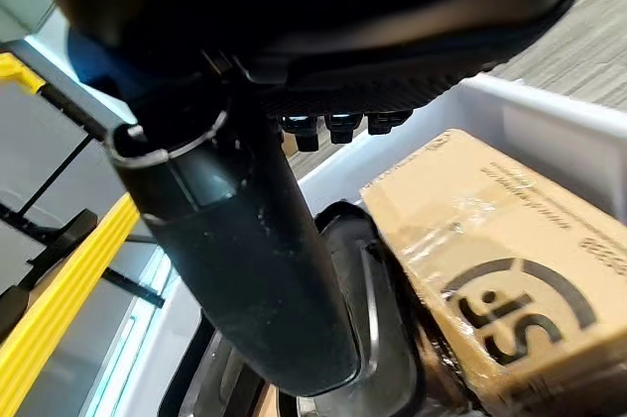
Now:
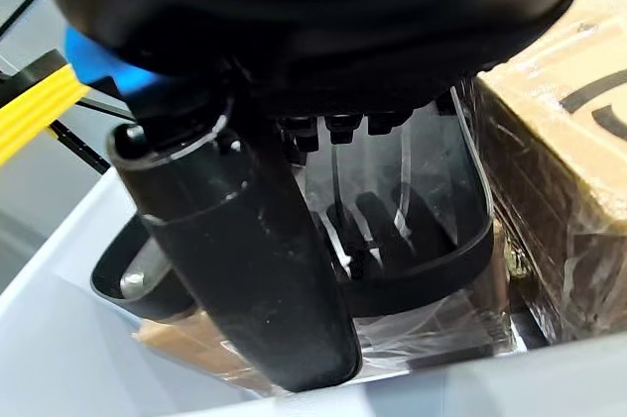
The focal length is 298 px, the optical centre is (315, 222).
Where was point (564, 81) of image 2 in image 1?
[444, 272]
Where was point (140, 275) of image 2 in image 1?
[190, 416]
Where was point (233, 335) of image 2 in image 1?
on the gripper
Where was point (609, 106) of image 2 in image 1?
[466, 297]
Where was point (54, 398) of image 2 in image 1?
out of view
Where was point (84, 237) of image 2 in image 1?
[145, 388]
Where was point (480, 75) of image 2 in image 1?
[400, 259]
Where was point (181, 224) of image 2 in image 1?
on the gripper
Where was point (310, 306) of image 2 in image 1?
on the gripper
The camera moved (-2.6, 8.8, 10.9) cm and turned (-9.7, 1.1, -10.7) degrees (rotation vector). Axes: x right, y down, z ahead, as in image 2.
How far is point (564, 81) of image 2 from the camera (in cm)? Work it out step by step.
Match in image 1: (444, 272)
Lens distortion: small
Without the rotation = (444, 272) rotated by (9.7, -1.1, 10.7) degrees = (428, 243)
Disparity in y = 243 - 81 = 162 px
Pixels from centre = 243 - 222 = 21 px
Depth = (focal length · move down - pixels from centre · move ahead) / disparity = (298 · 8.8 - 21 · 10.9) / 162 = (2622.4 - 228.9) / 162 = 2393.5 / 162 = 14.8 cm
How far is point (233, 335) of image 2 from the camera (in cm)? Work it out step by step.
Match in image 1: it moves with the camera, so can't triangulate
Depth by eye ≈ 7.7 cm
